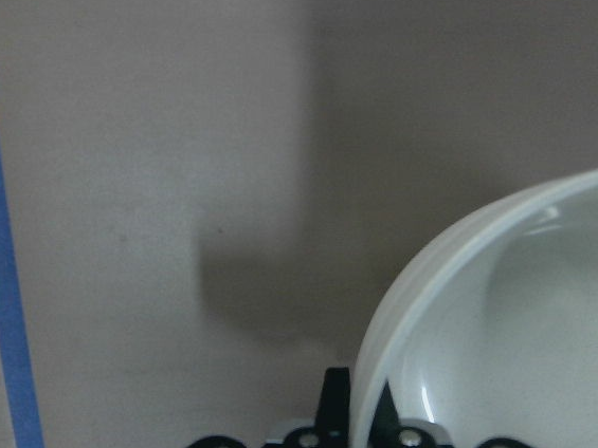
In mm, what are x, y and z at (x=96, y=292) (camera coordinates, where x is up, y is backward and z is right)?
(-24, -175, -71)

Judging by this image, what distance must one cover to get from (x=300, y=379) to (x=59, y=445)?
9.3 centimetres

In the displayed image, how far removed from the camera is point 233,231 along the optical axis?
17.4 centimetres

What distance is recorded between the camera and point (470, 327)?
0.607 ft

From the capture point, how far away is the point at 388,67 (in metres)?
0.166

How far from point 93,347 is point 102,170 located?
64mm

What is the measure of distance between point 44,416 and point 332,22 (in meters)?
0.174

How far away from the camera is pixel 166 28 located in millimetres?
159

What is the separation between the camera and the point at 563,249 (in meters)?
0.177

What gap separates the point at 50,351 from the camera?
7.00 inches

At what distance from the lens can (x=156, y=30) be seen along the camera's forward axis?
158 millimetres

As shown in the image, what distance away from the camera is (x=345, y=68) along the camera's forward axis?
0.165 meters

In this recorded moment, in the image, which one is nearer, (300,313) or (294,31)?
(294,31)

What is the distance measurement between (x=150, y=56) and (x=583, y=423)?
21.1 cm

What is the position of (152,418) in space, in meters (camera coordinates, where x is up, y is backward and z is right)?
(-0.073, -0.186, -0.055)

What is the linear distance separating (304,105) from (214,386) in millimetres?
108

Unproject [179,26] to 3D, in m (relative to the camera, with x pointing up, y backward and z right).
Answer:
(0.063, -0.159, -0.038)

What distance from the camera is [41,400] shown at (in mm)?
181

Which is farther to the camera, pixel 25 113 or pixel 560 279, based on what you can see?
pixel 560 279
